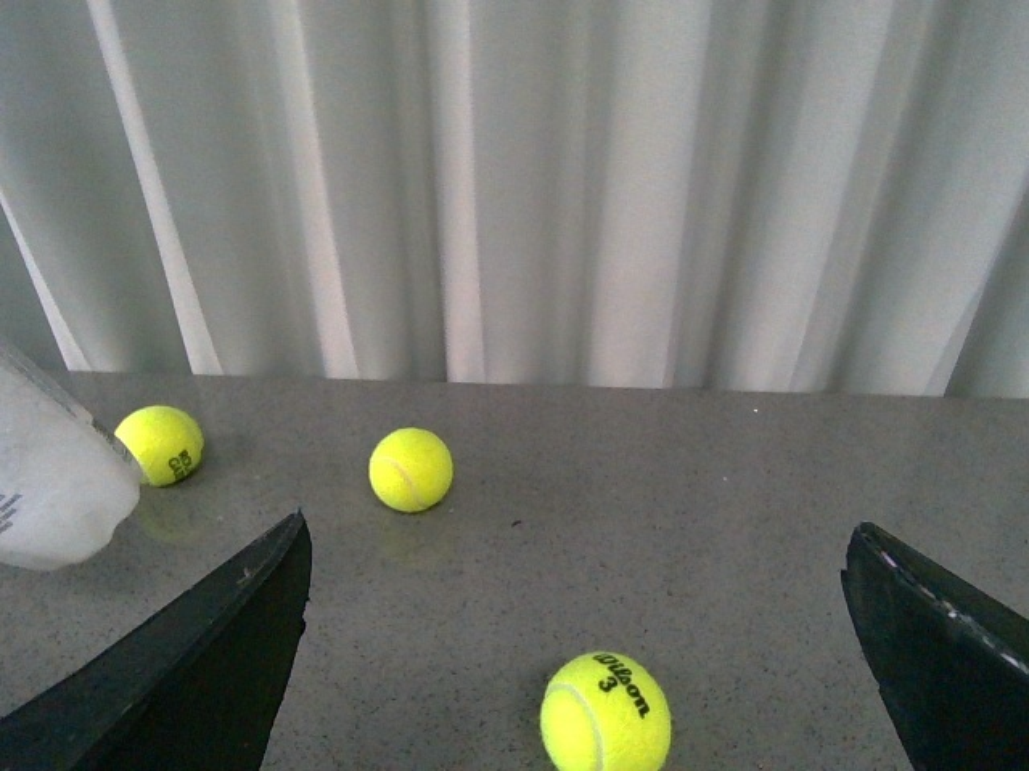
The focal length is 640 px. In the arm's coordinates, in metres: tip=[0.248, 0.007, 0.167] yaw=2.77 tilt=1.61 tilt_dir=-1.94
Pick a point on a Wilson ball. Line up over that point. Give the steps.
Wilson ball: at (605, 712)
Where the gripper would land: below the picture
Offset right in the picture ≈ 0.030 m
Offset up in the picture ≈ 0.127 m
Picture right, in the arm's axes = (cos(yaw), sin(yaw)) = (cos(2.77), sin(2.77)) = (-0.932, 0.363)
Picture up, in the arm's axes = (-sin(yaw), cos(yaw)) = (-0.363, -0.932)
Move = offset right * picture right + offset up * picture up = 0.030 * (-0.932, 0.363) + 0.127 * (-0.363, -0.932) = (-0.074, -0.107) m
Target = tip + move = (0.248, 0.007) + (-0.074, -0.107) = (0.174, -0.100) m
Length of the move = sqrt((-0.074)^2 + (-0.107)^2) = 0.130 m
Lined up before moving (within 0.02 m)? 0.130 >= 0.02, so no
